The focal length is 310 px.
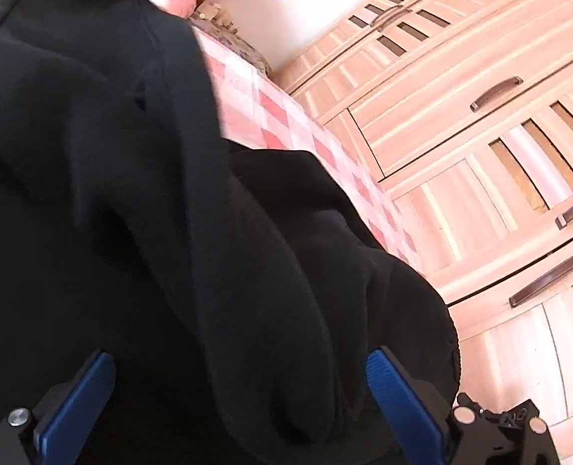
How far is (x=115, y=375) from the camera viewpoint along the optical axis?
0.09m

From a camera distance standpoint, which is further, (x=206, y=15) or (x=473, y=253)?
(x=206, y=15)

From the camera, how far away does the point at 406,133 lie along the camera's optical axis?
0.82m

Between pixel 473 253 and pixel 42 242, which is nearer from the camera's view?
pixel 42 242

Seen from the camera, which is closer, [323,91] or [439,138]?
[439,138]

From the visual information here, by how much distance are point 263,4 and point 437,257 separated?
1505 mm

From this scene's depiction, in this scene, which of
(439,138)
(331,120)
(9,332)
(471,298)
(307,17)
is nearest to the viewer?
(9,332)

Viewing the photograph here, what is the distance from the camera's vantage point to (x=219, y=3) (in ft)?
4.15

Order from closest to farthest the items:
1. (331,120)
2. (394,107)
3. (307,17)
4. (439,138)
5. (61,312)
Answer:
(61,312), (439,138), (394,107), (331,120), (307,17)

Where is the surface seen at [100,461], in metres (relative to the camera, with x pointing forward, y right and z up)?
(0.070, -0.063, -0.080)

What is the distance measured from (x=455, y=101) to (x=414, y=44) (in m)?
0.39

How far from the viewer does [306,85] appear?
133.4 centimetres

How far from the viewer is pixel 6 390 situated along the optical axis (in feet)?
0.19

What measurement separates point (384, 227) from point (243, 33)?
1.47 metres

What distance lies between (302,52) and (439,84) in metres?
0.97

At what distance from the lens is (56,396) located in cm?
5.8

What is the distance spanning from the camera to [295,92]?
1.36 metres

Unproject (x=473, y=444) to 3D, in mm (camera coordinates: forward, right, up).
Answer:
(51, 49, -49)

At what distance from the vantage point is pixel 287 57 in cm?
158.3

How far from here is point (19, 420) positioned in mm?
42

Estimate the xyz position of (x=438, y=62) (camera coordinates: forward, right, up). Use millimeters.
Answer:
(820, 527, 573)

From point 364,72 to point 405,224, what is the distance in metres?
0.70

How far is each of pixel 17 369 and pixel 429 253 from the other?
0.71 metres
